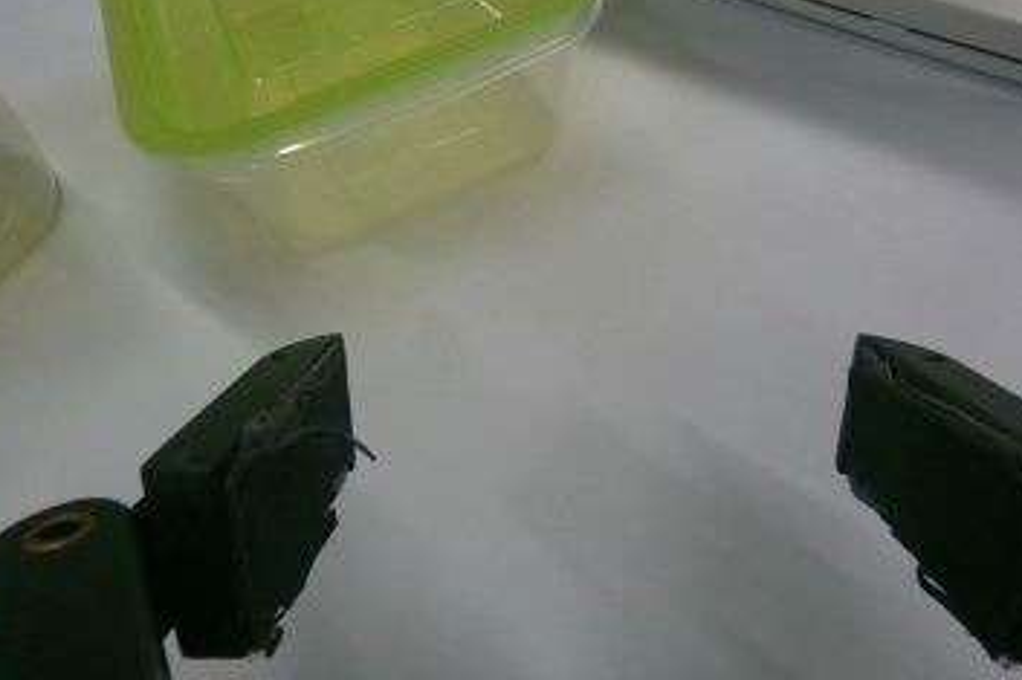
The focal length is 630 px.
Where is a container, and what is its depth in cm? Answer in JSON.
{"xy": [348, 99], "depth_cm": 12.5}
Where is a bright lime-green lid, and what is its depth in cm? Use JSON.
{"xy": [308, 59], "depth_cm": 21.2}
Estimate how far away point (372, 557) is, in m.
0.128
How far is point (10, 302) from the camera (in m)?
0.175
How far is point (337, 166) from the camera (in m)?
0.187
